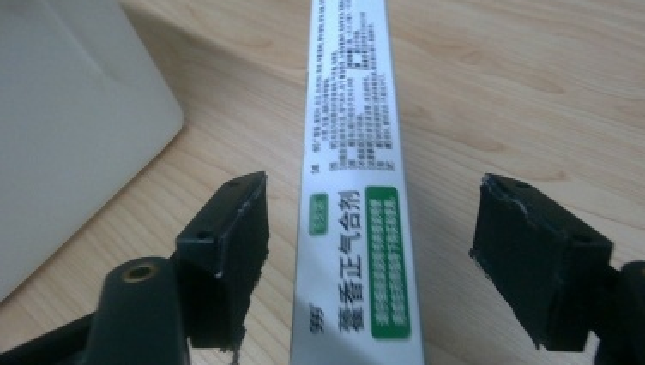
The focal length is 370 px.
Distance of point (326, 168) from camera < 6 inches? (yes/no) Yes.
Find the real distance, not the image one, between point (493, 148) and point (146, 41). 10.4 inches.
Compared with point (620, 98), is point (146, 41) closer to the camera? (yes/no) No.
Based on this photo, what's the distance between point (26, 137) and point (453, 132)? 8.2 inches.
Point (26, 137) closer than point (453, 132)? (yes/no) Yes.
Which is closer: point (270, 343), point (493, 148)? Point (270, 343).
